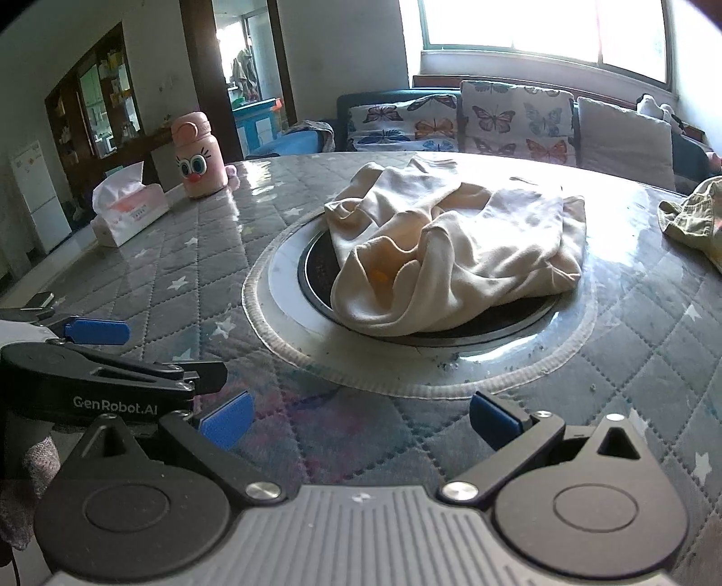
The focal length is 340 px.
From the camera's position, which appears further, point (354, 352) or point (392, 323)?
point (354, 352)

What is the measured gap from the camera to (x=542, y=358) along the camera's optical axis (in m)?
0.18

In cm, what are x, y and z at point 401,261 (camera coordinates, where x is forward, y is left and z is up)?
(22.6, -2.8, 3.5)

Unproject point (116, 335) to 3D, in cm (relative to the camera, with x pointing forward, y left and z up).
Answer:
(20.6, 18.6, -1.7)

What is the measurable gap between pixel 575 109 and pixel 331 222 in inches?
67.74

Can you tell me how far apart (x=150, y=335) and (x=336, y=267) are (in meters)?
0.18

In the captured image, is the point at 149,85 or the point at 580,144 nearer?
the point at 580,144

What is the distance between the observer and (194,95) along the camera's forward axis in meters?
2.01

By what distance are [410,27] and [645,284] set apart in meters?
2.25

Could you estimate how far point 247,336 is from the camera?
0.756ft

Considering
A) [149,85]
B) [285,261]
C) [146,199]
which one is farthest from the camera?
[149,85]

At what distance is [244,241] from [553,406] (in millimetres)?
329

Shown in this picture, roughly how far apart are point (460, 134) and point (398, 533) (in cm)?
183.4

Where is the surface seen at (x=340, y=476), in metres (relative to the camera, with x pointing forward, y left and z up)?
(0.148, 0.010, -0.078)

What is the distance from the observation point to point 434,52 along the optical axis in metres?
1.86

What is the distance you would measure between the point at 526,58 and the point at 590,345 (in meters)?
2.56

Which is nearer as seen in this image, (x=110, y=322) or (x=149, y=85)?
(x=110, y=322)

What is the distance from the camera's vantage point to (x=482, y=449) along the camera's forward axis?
14.8 cm

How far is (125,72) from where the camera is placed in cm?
206.7

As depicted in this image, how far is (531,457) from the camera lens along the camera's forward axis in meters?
0.07

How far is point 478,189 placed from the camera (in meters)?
0.36

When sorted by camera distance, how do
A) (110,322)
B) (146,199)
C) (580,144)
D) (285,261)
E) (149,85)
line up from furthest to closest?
(149,85)
(580,144)
(146,199)
(285,261)
(110,322)

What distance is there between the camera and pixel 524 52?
1691 mm
